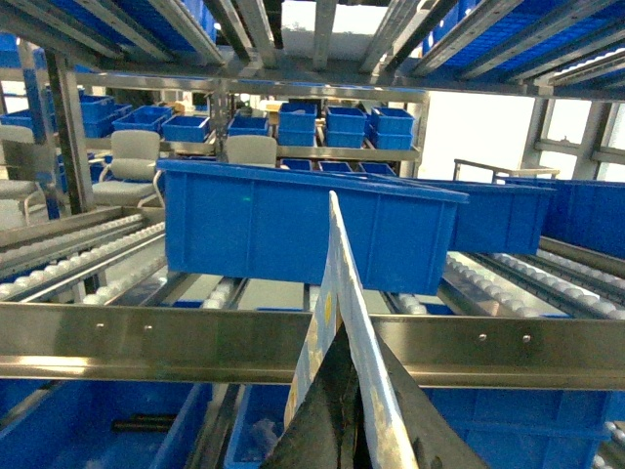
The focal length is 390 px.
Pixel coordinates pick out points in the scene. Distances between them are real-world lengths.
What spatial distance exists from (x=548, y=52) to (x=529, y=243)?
1.625ft

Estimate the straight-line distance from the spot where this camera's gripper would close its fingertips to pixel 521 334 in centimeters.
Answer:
49.3

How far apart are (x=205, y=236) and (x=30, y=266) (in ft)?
1.64

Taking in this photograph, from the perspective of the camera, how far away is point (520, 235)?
3.178 ft

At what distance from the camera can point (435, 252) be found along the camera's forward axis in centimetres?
61.1

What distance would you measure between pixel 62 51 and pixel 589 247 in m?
1.45

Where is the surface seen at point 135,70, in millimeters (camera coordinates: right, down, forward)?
(-555, -518, 1163)

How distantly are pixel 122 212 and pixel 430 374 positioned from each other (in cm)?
119.7

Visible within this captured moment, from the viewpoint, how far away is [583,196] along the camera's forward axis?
3.295ft

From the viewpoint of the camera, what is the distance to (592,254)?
0.95 m

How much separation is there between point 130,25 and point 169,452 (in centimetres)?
94.2

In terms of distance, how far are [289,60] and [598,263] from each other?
988mm

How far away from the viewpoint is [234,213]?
1.955ft

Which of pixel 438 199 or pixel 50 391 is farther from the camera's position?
pixel 50 391

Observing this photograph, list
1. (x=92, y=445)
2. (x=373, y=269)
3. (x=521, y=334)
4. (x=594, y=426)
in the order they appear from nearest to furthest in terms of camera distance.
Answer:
1. (x=521, y=334)
2. (x=373, y=269)
3. (x=594, y=426)
4. (x=92, y=445)

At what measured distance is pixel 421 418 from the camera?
66 mm

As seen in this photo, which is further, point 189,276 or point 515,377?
point 189,276

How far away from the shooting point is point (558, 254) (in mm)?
1078

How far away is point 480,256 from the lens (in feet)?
3.29

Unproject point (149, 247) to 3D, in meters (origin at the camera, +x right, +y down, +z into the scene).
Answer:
(-0.460, 0.011, 1.053)

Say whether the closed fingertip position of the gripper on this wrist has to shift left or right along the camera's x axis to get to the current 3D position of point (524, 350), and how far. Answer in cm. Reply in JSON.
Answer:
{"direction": "right", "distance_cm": 26.1}

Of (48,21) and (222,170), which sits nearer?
(222,170)

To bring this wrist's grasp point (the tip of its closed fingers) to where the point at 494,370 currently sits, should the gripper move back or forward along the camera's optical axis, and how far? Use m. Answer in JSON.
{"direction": "forward", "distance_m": 0.413}

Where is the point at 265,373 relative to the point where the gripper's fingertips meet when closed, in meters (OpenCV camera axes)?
(-0.080, 0.143, 0.397)

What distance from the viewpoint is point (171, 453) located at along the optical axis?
0.79 meters

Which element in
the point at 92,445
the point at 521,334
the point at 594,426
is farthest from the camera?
the point at 92,445

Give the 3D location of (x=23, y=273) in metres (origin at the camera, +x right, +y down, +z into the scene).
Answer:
(-0.634, 0.063, 0.831)
